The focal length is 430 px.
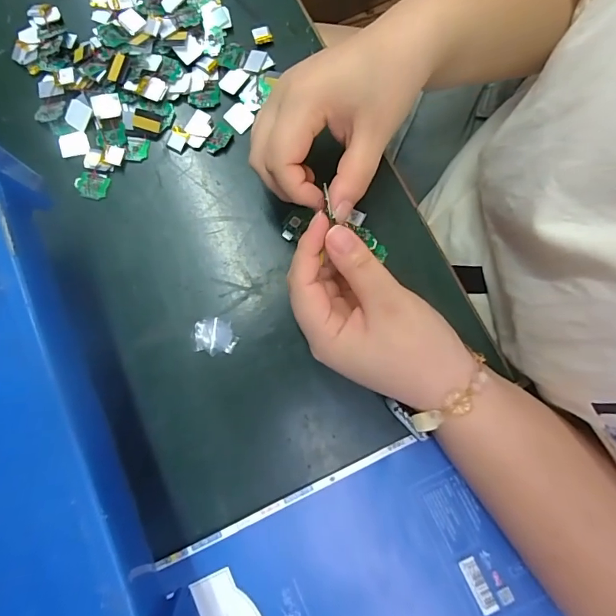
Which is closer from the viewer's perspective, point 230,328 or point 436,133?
point 230,328

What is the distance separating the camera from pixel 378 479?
313 millimetres

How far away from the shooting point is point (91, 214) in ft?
1.013

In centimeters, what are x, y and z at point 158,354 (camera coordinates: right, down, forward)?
(-11.2, 3.3, 30.8)

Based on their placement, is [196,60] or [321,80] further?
[196,60]

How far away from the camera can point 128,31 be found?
0.316 metres

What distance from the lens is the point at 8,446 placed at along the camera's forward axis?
0.225 metres

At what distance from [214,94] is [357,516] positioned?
1.084 feet

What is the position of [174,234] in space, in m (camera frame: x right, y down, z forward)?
(-0.105, -0.058, 0.317)

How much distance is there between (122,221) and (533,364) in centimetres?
29.9

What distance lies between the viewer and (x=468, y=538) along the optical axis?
0.316 metres

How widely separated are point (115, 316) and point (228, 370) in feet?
0.309

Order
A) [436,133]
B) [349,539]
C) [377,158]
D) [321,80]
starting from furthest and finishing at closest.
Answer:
[436,133]
[349,539]
[377,158]
[321,80]

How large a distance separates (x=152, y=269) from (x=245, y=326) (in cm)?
8.4

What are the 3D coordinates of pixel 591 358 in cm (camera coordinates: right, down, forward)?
(13.8, 2.3, 23.5)

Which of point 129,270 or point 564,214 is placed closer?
point 564,214

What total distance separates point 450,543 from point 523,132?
27.3 centimetres

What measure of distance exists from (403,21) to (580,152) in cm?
11.8

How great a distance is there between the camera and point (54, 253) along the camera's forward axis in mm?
301

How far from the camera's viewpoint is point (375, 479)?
1.025 ft

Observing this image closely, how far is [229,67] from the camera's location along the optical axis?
32.7 centimetres

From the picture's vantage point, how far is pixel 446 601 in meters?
0.311

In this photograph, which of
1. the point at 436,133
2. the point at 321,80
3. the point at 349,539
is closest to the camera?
the point at 321,80
